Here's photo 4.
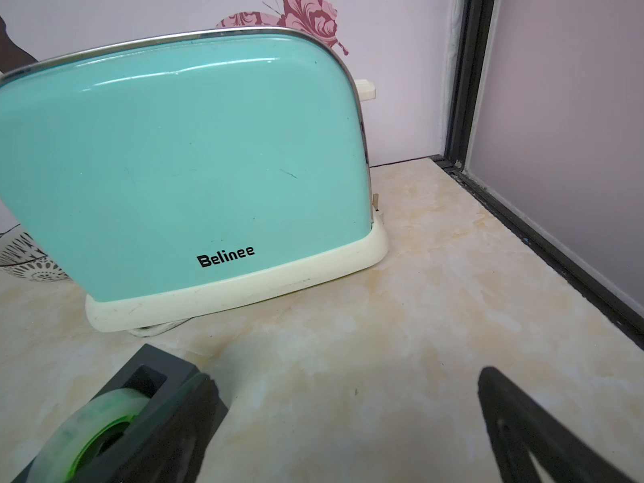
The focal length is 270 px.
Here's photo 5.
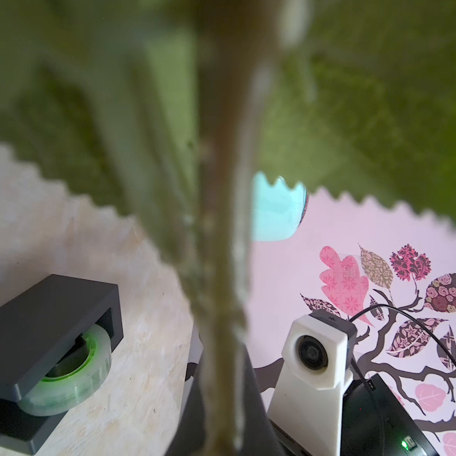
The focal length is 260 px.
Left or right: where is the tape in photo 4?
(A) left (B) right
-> A
